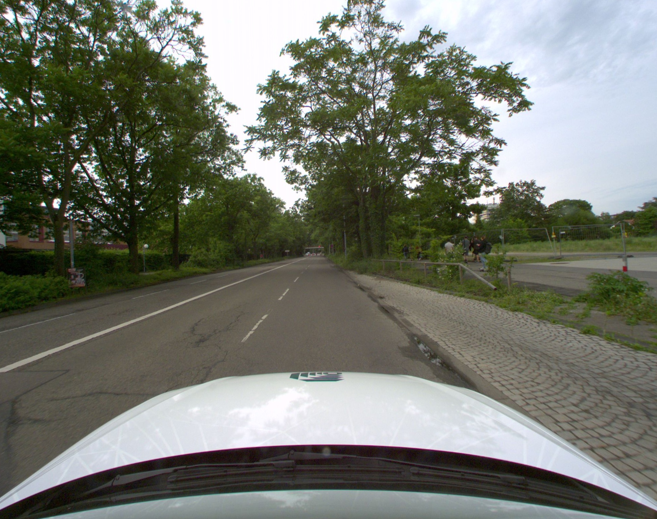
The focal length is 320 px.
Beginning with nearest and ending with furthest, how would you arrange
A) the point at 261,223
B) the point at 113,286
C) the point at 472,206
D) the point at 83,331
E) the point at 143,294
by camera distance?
the point at 83,331
the point at 143,294
the point at 113,286
the point at 472,206
the point at 261,223

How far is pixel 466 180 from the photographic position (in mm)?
32623

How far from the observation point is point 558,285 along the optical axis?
9.20 m

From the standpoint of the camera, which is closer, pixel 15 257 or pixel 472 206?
pixel 15 257

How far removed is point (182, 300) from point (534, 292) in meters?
10.1

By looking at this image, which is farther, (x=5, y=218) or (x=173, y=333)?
(x=5, y=218)

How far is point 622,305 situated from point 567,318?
0.97 meters

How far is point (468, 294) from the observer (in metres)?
8.94

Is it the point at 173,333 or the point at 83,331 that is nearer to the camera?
the point at 173,333

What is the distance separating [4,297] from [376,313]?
1216 cm

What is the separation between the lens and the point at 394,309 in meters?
8.19

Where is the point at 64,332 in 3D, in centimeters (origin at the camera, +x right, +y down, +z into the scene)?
(-556, 152, 644)

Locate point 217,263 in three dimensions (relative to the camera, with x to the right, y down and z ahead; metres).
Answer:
(-12.24, 0.43, 34.45)

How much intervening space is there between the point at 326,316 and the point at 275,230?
62.6 meters

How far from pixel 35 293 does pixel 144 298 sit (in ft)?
12.7

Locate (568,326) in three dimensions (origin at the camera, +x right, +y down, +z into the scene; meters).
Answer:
(3.92, 1.08, 5.49)

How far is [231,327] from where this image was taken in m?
6.35

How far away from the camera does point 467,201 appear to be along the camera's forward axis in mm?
32318

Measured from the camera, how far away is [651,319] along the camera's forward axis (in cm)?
527

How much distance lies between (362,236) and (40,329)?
18.5 metres

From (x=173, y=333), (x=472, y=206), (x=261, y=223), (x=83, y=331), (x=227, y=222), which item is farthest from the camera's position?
(x=261, y=223)

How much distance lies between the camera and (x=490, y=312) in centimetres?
690

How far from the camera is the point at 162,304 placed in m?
9.86
